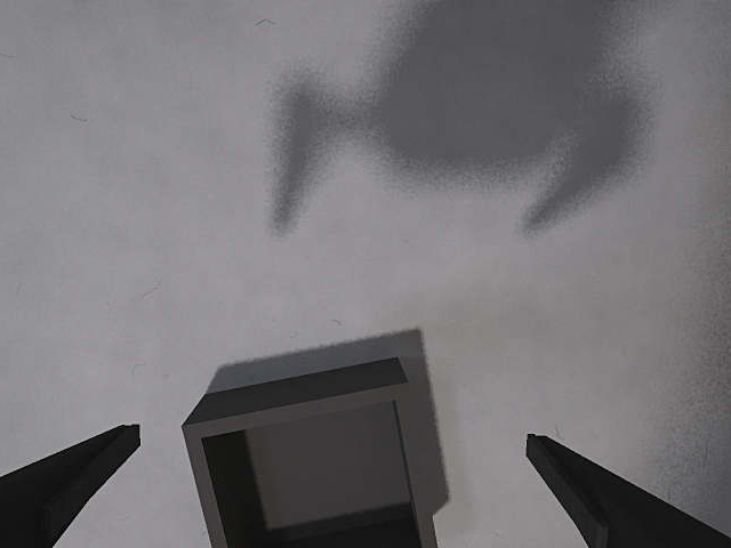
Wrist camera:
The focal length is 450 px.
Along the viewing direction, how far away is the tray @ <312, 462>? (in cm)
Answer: 21.8 centimeters
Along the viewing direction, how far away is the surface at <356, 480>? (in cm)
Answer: 22.1 centimeters
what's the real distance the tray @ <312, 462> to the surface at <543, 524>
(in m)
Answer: 0.124 meters
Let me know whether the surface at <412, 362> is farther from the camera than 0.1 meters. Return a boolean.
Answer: True
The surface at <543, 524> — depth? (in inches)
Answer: 9.2 inches
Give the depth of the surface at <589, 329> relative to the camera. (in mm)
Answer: 222 millimeters
